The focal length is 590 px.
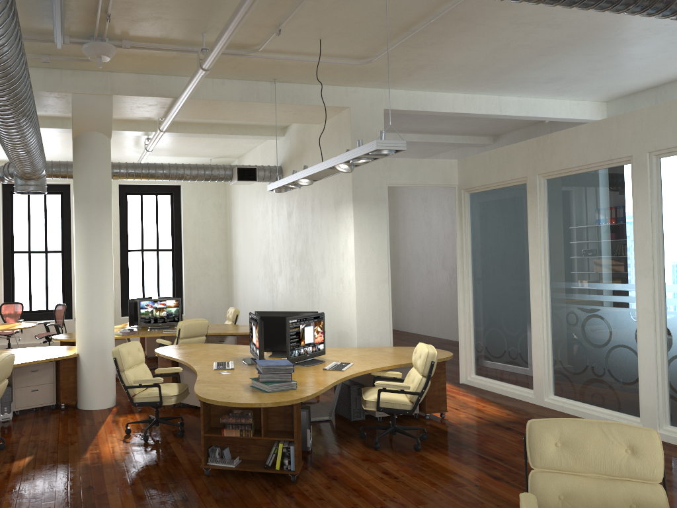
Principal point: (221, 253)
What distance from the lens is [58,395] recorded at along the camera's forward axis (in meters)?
7.86

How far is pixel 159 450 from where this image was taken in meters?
6.02

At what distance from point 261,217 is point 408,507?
27.8 ft

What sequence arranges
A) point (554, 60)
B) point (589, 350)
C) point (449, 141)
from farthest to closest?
point (449, 141), point (554, 60), point (589, 350)

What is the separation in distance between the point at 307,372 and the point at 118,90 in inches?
171

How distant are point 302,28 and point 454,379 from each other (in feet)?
19.6

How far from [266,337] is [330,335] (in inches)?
92.5

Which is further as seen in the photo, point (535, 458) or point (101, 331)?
point (101, 331)

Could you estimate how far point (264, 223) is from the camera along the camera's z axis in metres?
12.3

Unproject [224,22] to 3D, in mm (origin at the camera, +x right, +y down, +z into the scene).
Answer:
(32, -2439, 6189)

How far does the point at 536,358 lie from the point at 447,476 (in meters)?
3.25

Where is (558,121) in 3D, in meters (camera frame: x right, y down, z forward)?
(6.15, -2.42, 10.69)

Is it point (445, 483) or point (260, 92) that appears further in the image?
point (260, 92)

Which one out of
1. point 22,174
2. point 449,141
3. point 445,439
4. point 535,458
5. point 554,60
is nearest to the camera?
point 535,458

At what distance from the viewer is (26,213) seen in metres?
20.3

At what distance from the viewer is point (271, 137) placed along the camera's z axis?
1114cm

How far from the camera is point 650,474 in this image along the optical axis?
2.92 meters

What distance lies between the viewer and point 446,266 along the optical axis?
1391 cm

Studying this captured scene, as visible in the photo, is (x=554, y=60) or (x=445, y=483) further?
(x=554, y=60)

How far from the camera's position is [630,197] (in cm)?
632

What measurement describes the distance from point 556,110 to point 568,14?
374 centimetres

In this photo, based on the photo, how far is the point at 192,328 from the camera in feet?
30.8

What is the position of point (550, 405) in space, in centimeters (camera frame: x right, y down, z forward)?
(411, 189, 732)
